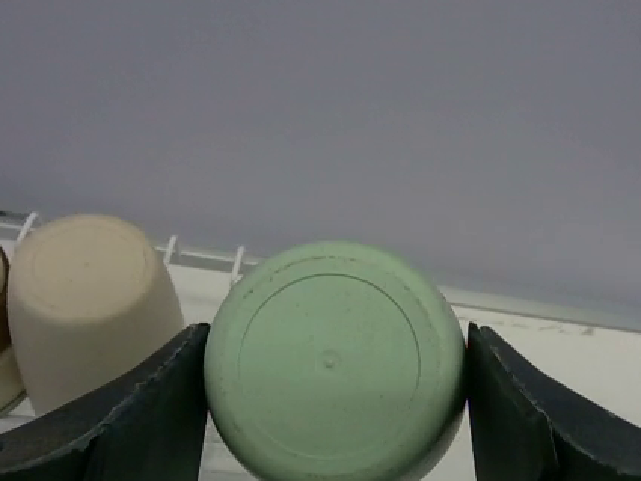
Operator: What distance is the pale green cup at pixel 329,397 from the camera at, in meters? Answer in JSON.
Robot: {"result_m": 0.115}
Operator: Checking: how far is the beige cup at pixel 91,306 from my camera right now, in meters? Answer in JSON.
Robot: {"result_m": 0.220}
Operator: Depth reading at the surface at 435,199, in meters? Answer in JSON.
Robot: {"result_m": 0.580}
Operator: i need the depth for the surface at 187,29
Answer in meters. Answer in JSON.
Robot: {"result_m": 0.463}
Operator: i need the depth for the surface at 110,406
Answer in meters. Answer in JSON.
Robot: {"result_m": 0.090}
Operator: Compute the depth of the surface at 180,380 in camera coordinates. Answer in meters. Answer in JSON.
Robot: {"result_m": 0.112}
Operator: Which of the surface at 318,400 or the surface at 594,367 is the shorter distance from the camera? Answer in JSON.
Robot: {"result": "surface at 318,400"}
